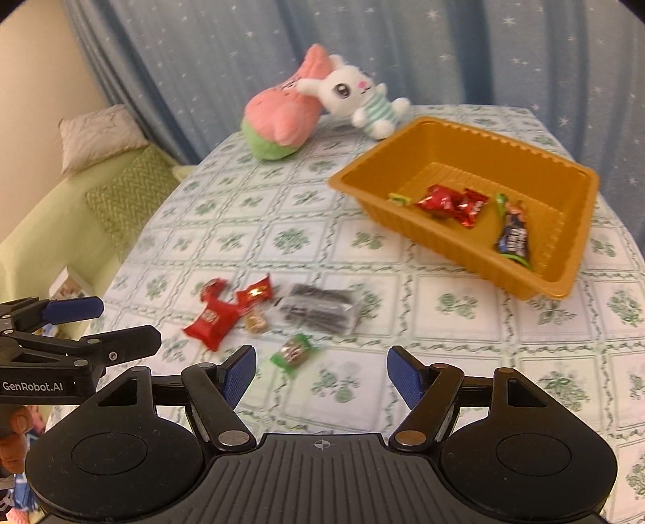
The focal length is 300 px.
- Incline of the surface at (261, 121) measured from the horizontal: 51 degrees
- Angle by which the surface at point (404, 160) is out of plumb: 16 degrees
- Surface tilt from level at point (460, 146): 78 degrees
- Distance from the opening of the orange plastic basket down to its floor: 63 millimeters
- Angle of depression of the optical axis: 45 degrees
